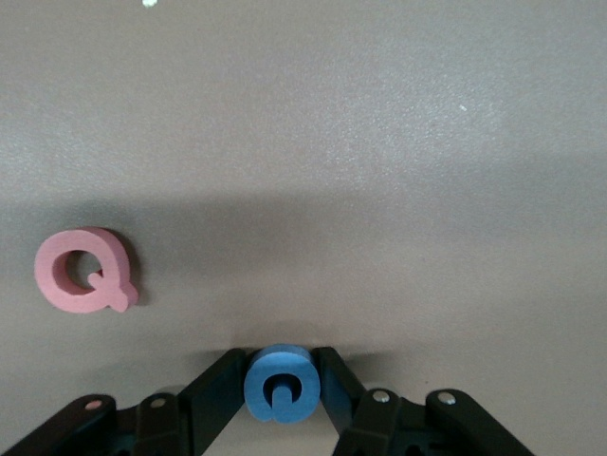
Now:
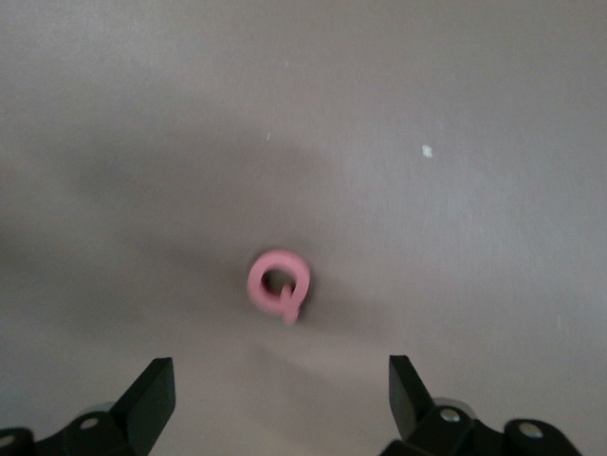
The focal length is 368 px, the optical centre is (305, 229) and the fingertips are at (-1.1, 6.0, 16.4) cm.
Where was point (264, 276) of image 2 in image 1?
[60, 268]
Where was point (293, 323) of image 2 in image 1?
[129, 306]
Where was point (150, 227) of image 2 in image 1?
out of view
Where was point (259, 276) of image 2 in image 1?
[48, 273]
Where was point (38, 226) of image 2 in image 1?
out of view
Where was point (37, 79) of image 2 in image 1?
out of view
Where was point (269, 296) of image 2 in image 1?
[76, 288]
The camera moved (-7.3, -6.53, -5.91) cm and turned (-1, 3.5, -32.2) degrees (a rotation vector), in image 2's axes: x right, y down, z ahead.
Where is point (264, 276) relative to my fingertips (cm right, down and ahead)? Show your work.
Match in image 1: (60, 268)
Lens distortion: small
Without the rotation = (60, 268) rotated by (1, -3.5, 32.2) degrees = (46, 114)
Parallax in x = 46 - 264 = -218 px
Pixels from centre = 46 - 305 = -259 px
Depth = (focal length * move right - pixels from centre * move ahead) / parallax = (368 * (-7.3) - (-259) * (-5.91)) / (-218) = (-2686.4 - 1530.69) / (-218) = -4217.09 / (-218) = 19.3 cm
Right of the camera = (x - centre x) * depth / focal length = (264 - 305) * 19.3 / 368 = -2.2 cm
Down from the camera = (y - centre y) * depth / focal length = (276 - 229) * 19.3 / 368 = 2.5 cm
From the fingertips = (right, down, depth) - fingertips = (-2.2, 2.5, 19.3) - (-1.1, 6.0, 16.4) = (-1.1, -3.5, 2.9) cm
If I closed now, would that point be between the fingertips? no
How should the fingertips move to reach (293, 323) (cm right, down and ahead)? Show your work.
Match in image 1: (129, 306)
Lens distortion: small
Without the rotation = (129, 306) rotated by (1, -3.5, 32.2) degrees = (89, 187)
Parallax in x = 89 - 293 = -204 px
Pixels from centre = 89 - 305 = -216 px
Depth = (focal length * move right - pixels from centre * move ahead) / parallax = (368 * (-7.3) - (-216) * (-5.91)) / (-204) = (-2686.4 - 1276.56) / (-204) = -3962.96 / (-204) = 19.4 cm
Right of the camera = (x - centre x) * depth / focal length = (293 - 305) * 19.4 / 368 = -0.6 cm
Down from the camera = (y - centre y) * depth / focal length = (323 - 229) * 19.4 / 368 = 5.0 cm
From the fingertips = (right, down, depth) - fingertips = (-0.6, 5.0, 19.4) - (-1.1, 6.0, 16.4) = (0.5, -1.0, 3.0) cm
If I closed now, would that point be between the fingertips? no
